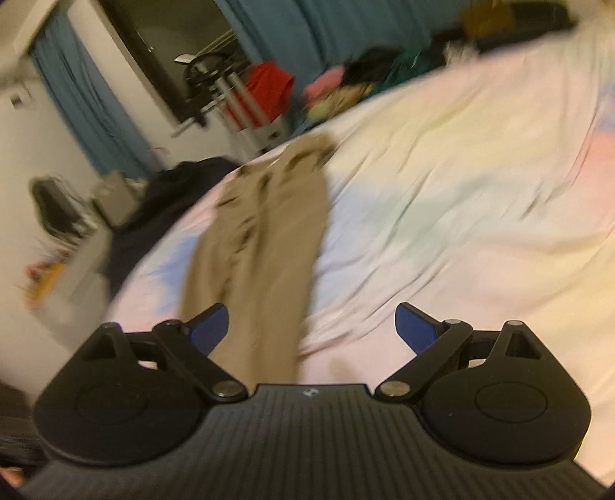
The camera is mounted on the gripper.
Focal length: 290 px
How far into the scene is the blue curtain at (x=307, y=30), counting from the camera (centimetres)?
125.3 centimetres.
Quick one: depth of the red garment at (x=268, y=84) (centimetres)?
119.2 centimetres.
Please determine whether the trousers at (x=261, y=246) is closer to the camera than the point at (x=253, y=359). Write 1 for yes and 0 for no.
0
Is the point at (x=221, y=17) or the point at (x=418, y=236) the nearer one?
The point at (x=418, y=236).
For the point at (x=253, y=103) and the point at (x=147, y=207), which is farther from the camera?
The point at (x=253, y=103).
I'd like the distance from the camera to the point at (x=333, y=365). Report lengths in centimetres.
23.5 centimetres.
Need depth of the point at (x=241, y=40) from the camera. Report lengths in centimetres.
126.2 centimetres.
